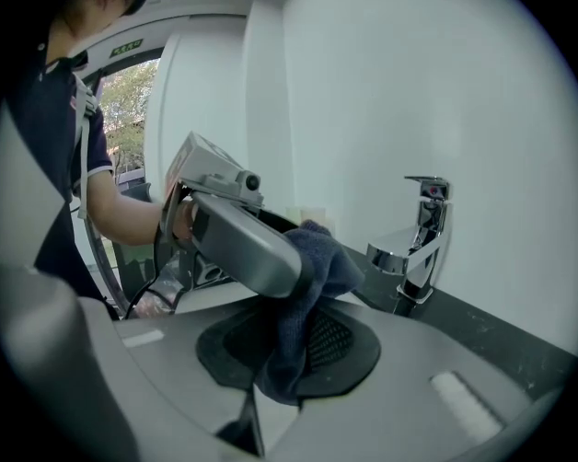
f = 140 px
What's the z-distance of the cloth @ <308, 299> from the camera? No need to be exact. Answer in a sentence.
The cloth @ <308, 299> appears at a camera distance of 8cm.
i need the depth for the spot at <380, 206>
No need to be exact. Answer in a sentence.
The estimated depth of the spot at <380, 206> from the camera is 26cm.
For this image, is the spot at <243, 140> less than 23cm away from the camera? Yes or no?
No
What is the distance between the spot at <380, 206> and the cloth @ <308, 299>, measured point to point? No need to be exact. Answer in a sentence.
The segment joining the spot at <380, 206> and the cloth @ <308, 299> has a length of 28cm.
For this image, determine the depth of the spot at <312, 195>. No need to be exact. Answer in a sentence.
Along the camera's viewing axis, the spot at <312, 195> is 50cm out.
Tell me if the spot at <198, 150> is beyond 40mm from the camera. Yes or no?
Yes
